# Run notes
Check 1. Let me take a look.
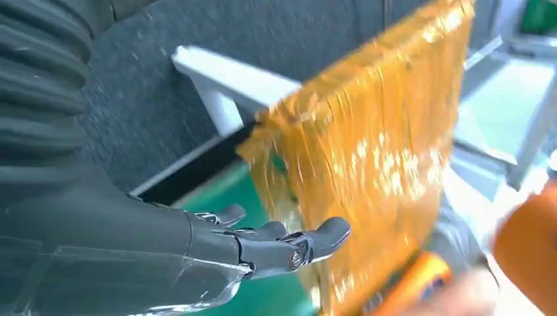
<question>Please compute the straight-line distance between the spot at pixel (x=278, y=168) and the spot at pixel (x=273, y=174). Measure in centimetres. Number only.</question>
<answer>0.6</answer>
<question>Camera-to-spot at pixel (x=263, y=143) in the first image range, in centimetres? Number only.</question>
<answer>21.0</answer>
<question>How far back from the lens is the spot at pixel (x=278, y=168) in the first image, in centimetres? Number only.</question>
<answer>22.8</answer>
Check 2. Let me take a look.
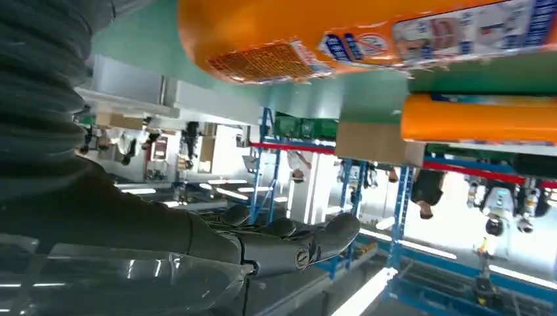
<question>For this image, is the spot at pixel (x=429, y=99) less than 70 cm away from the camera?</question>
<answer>Yep</answer>
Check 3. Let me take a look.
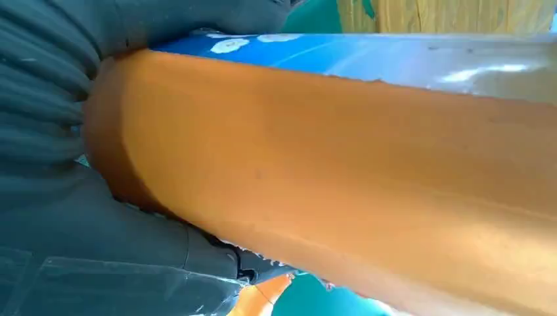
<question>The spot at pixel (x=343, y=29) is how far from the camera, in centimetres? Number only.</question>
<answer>20.0</answer>
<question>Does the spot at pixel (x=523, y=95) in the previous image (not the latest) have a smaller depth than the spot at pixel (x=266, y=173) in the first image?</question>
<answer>Nope</answer>
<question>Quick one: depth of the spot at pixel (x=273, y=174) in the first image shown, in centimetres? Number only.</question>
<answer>22.8</answer>
